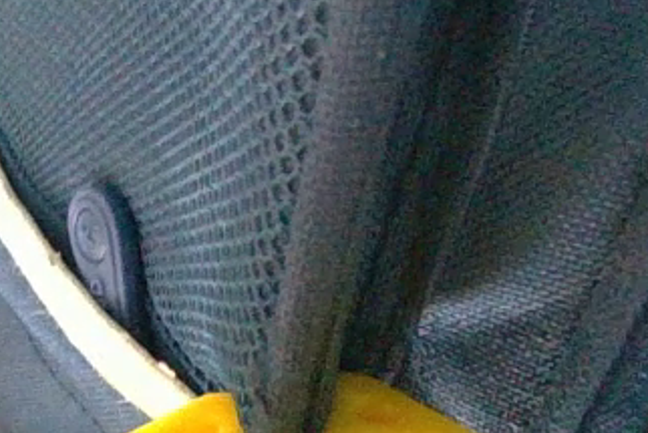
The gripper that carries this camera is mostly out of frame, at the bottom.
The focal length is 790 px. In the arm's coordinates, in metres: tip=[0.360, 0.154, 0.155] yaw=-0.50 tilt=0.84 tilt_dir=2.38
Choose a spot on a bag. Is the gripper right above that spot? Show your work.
Bag: at (502, 168)
Going straight down, the gripper lands at: (279, 425)
Gap right in the picture ≈ 0.014 m
Gap up in the picture ≈ 0.029 m
Picture right, in the arm's axes = (cos(yaw), sin(yaw)) = (cos(-0.50), sin(-0.50)) = (0.878, -0.479)
Picture up, in the arm's axes = (-sin(yaw), cos(yaw)) = (0.479, 0.878)
Move = gap right * picture right + gap up * picture up = 0.014 * (0.878, -0.479) + 0.029 * (0.479, 0.878) = (0.026, 0.019) m
Goal = tip + move = (0.360, 0.154) + (0.026, 0.019) = (0.386, 0.173) m
Length of the move = sqrt(0.026^2 + 0.019^2) = 0.032 m
Lined up (within 0.02 m)? 0.032 >= 0.02, so no
